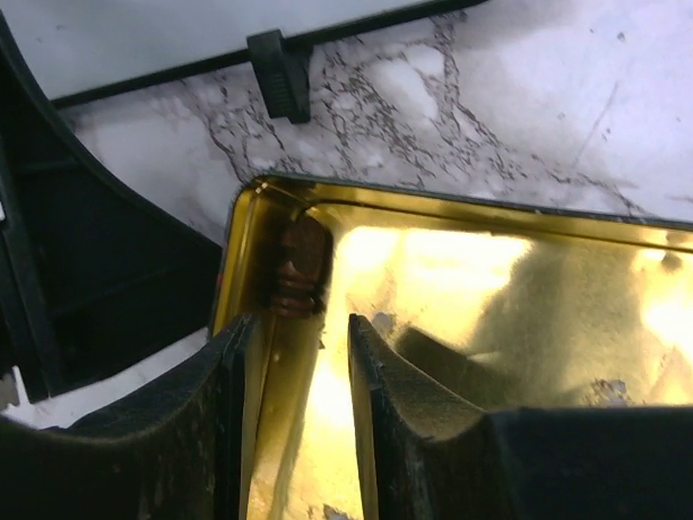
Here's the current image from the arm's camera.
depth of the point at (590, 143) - 17.2 cm
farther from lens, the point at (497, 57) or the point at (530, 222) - the point at (497, 57)
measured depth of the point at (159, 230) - 15.0 cm
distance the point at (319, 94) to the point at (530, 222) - 10.2 cm
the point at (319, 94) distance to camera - 20.6 cm
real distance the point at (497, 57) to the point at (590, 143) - 4.6 cm
